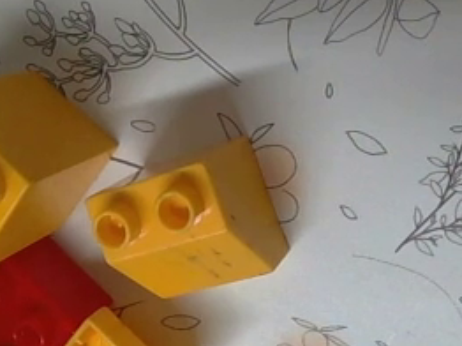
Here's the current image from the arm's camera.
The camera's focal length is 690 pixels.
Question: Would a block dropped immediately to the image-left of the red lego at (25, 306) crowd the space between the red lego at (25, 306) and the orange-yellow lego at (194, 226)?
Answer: no

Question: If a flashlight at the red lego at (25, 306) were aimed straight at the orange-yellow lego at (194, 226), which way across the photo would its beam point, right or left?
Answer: right

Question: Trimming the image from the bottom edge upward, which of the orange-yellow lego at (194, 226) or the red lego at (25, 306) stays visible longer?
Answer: the orange-yellow lego

